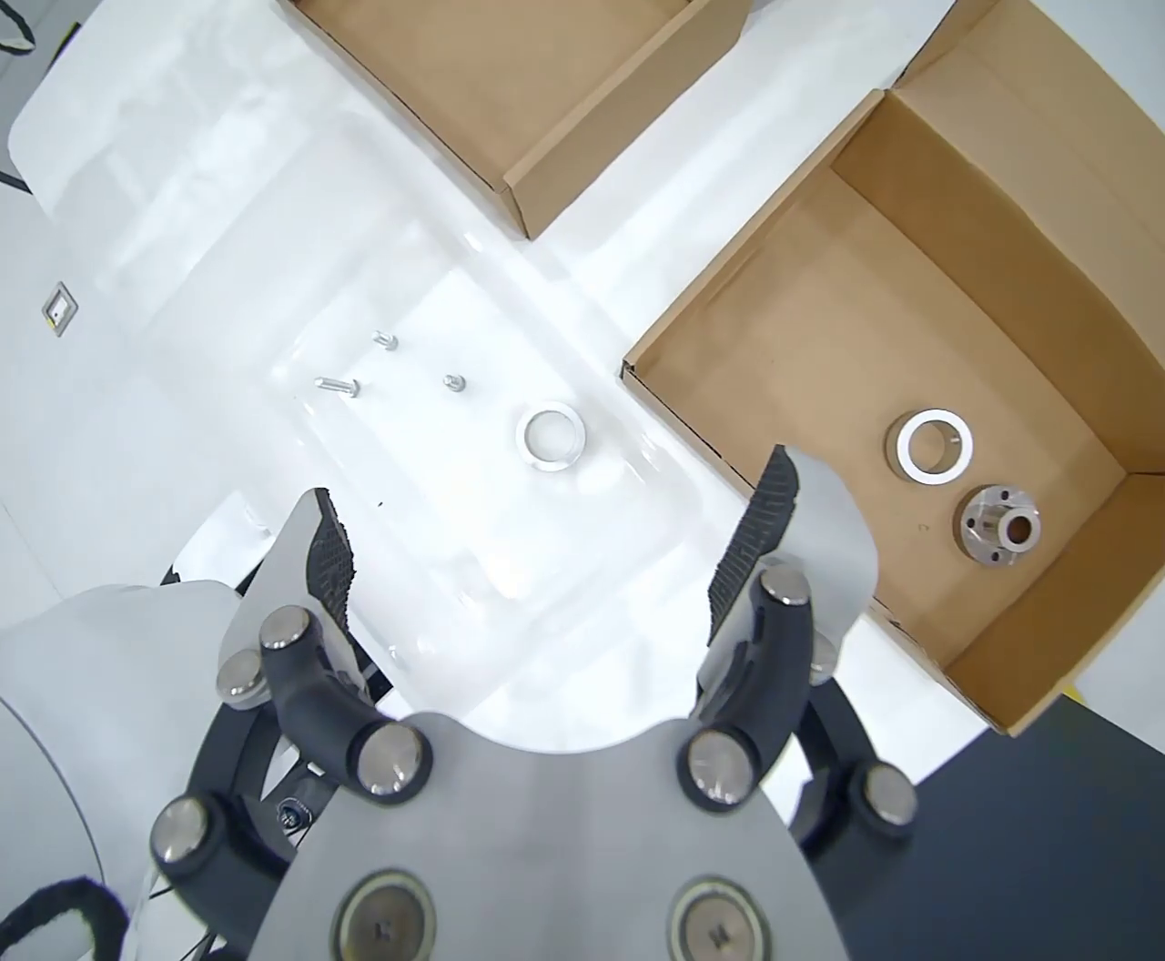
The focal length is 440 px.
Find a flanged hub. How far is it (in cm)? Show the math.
Position in the image: (999, 526)
Endpoints: (971, 497), (1024, 554)
Apparent size = √((1024 - 971)² + (554 - 497)²) = 78 px
Physical size ≈ 4.8 cm
Distance = focal length × physical size / apparent size = 440 × 4.8 / 78 = 27.1 cm
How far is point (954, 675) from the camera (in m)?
0.285
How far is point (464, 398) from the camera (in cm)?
32.8
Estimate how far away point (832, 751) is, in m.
0.073
